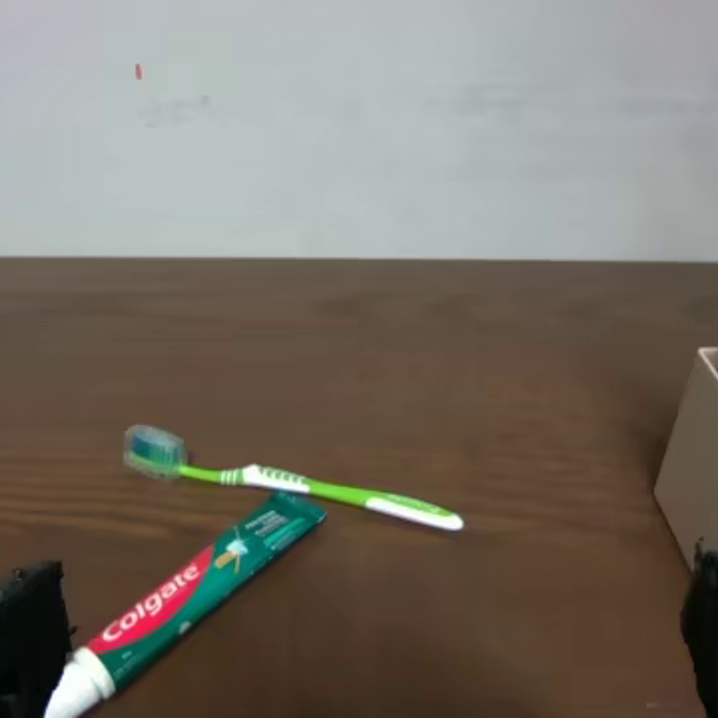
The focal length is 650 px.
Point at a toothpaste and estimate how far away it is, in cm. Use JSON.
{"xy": [170, 609], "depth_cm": 26.7}
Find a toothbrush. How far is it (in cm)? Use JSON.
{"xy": [152, 447], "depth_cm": 35.7}
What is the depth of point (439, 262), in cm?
61.5
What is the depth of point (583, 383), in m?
0.440
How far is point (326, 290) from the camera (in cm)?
56.6
